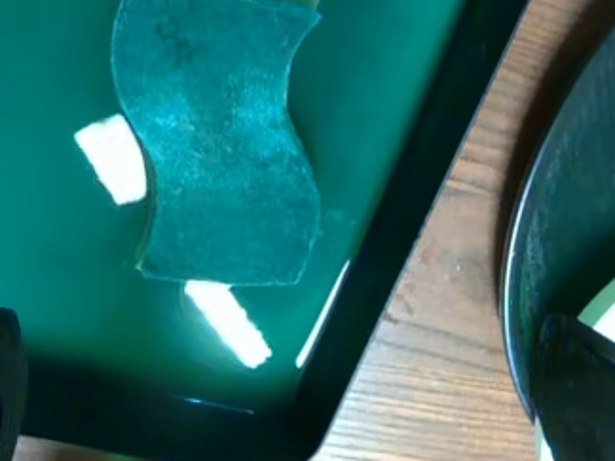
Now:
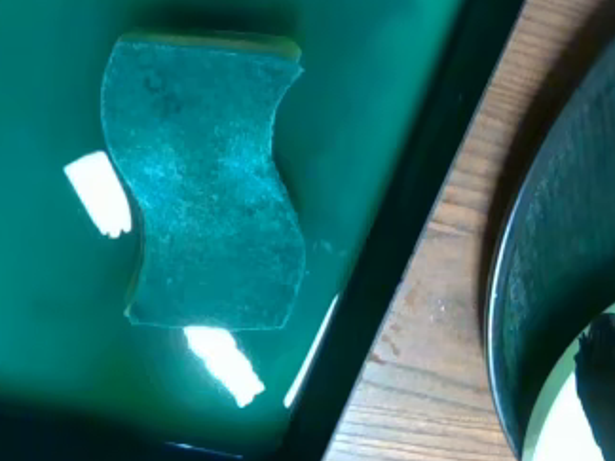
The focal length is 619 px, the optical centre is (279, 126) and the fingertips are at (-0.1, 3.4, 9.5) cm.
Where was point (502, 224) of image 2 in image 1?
[521, 183]
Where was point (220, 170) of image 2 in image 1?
[233, 120]
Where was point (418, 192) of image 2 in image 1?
[436, 149]
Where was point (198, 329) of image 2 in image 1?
[210, 284]
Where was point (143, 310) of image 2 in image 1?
[155, 264]
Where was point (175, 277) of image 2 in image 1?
[187, 231]
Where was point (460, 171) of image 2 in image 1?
[479, 127]
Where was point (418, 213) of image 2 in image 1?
[436, 171]
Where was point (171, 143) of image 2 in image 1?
[184, 92]
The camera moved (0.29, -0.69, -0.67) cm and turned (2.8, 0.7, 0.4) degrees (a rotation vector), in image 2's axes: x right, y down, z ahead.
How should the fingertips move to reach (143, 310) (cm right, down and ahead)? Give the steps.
Match in image 1: (155, 264)
Lens distortion: small
With the camera's turn undone = (155, 264) rotated by (-2.8, -0.7, -0.4) degrees = (147, 297)
Disparity in y = 297 - 310 = -13 px
Pixels from centre = 297 - 126 = 171 px
Depth = (focal length * move down - pixels from centre * move ahead) / disparity = (619 * (-0.69) - 171 * (-0.67)) / (-13) = (-427.11 - (-114.57)) / (-13) = -312.54 / (-13) = 24.0 cm
Right of the camera = (x - centre x) * depth / focal length = (143 - 279) * 24.0 / 619 = -5.3 cm
Down from the camera = (y - centre y) * depth / focal length = (310 - 126) * 24.0 / 619 = 7.1 cm
Offset = (right, down, depth) - fingertips = (-5.3, 7.1, 24.0) - (-0.1, 3.4, 9.5) = (-5.2, 3.7, 14.5) cm
Is that point where the fingertips would close? no
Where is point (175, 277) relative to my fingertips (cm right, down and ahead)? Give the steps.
Match in image 1: (187, 231)
Lens distortion: small
With the camera's turn undone = (187, 231) rotated by (-2.8, -0.7, -0.4) degrees = (179, 263)
Disparity in y = 263 - 277 = -14 px
Pixels from centre = 263 - 126 = 137 px
Depth = (focal length * move down - pixels from centre * move ahead) / disparity = (619 * (-0.69) - 137 * (-0.67)) / (-14) = (-427.11 - (-91.79)) / (-14) = -335.32 / (-14) = 24.0 cm
Right of the camera = (x - centre x) * depth / focal length = (175 - 279) * 24.0 / 619 = -4.0 cm
Down from the camera = (y - centre y) * depth / focal length = (277 - 126) * 24.0 / 619 = 5.9 cm
Offset = (right, down, depth) - fingertips = (-4.0, 5.9, 24.0) - (-0.1, 3.4, 9.5) = (-3.9, 2.5, 14.5) cm
Is that point where the fingertips would close? no
